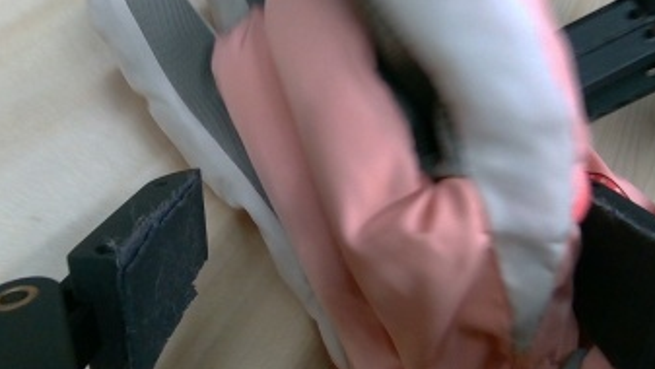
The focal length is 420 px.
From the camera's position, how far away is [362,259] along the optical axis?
73 mm

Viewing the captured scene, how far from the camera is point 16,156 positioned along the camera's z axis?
0.11 meters

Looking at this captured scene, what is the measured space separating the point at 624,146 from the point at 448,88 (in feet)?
0.60

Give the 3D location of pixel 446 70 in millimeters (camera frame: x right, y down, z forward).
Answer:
(18, -17, 64)

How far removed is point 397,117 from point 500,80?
1.7cm

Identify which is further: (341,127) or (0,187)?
(0,187)

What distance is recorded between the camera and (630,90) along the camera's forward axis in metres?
0.11

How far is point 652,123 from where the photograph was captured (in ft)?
0.70

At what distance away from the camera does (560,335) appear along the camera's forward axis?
77 millimetres

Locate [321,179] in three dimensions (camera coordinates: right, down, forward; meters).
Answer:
(-0.001, -0.001, 0.076)

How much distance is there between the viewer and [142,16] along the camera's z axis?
108 mm

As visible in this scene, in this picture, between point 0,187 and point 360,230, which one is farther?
point 0,187

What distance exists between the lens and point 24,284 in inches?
2.48

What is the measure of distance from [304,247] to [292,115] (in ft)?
0.09

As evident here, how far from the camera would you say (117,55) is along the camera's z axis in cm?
11.2

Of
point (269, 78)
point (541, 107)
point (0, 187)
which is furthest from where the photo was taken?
point (0, 187)

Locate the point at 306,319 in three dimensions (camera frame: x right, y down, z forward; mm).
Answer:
(-6, 39, 125)

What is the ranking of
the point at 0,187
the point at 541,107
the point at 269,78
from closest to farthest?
the point at 541,107 → the point at 269,78 → the point at 0,187

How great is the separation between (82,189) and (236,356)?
0.06 metres

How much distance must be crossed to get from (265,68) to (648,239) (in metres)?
0.07

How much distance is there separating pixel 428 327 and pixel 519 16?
5.4cm

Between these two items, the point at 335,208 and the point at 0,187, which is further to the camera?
the point at 0,187

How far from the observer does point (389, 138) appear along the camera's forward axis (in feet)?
0.23
